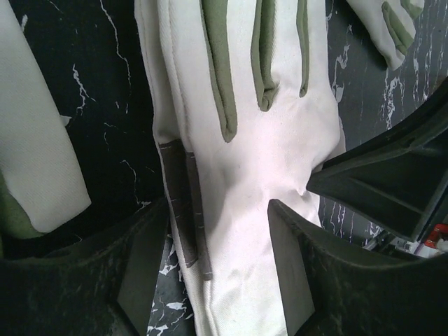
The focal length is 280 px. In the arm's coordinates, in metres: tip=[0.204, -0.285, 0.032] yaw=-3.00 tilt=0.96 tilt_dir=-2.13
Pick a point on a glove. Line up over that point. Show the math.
Glove: pixel (388, 19)
Going straight down, the gripper lands at: (217, 204)
Error right in the image ≈ 0.232 m
Error up in the image ≈ 0.146 m
Image right, in the arm's axes = (cos(yaw), sin(yaw)) = (cos(-3.00), sin(-3.00)) = (-0.990, -0.141)
Image up, in the arm's axes = (-sin(yaw), cos(yaw)) = (0.141, -0.990)
Move = error right · image right + error up · image up = 0.232 · (-0.990, -0.141) + 0.146 · (0.141, -0.990) = (-0.209, -0.177) m
Goal = tip + move = (0.204, -0.285) + (-0.209, -0.177) = (-0.005, -0.462) m
Length of the move = √((-0.209)² + (-0.177)²) = 0.274 m
Already lined up (within 0.02 m)? 0.274 ≥ 0.02, so no
